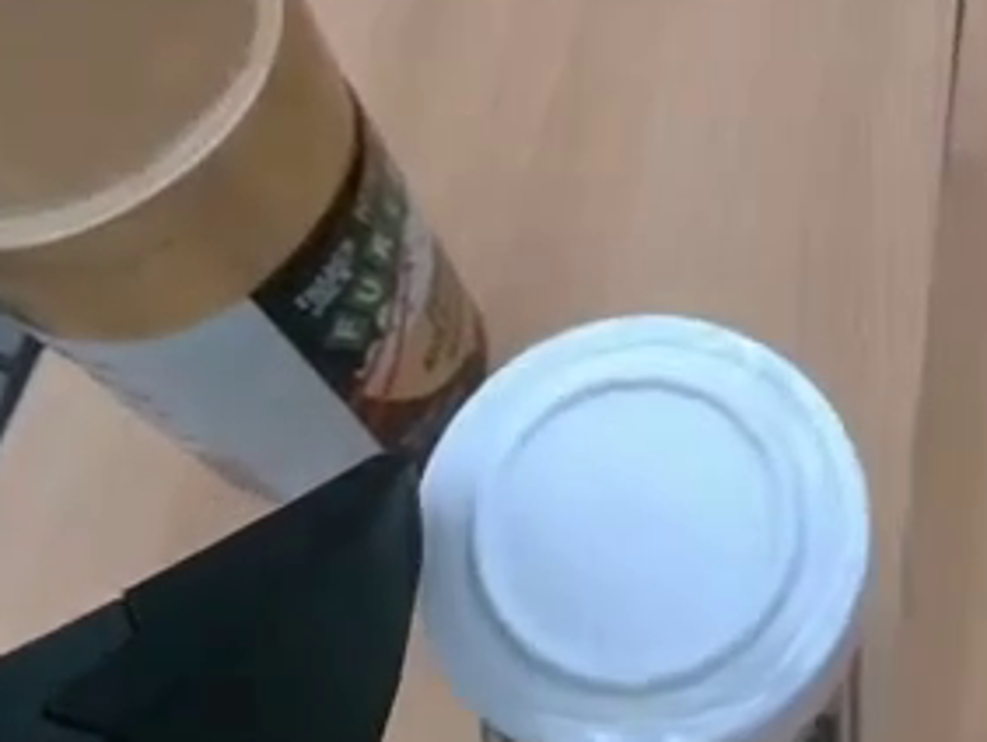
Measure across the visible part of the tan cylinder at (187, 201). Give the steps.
Physical size ≈ 5.5 cm
Endpoints: (72, 355), (318, 28)
Size in the image = √((318 - 72)² + (355 - 28)²) = 409 px
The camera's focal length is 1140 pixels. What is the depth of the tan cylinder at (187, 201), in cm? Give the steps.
Distance = focal length · physical size / size in the image = 1140 · 5.5 / 409 = 15.3 cm
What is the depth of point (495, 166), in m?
0.264
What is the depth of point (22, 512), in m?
0.239
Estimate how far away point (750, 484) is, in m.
0.108
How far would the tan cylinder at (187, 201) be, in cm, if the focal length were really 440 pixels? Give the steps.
Distance = focal length · physical size / size in the image = 440 · 5.5 / 409 = 5.9 cm
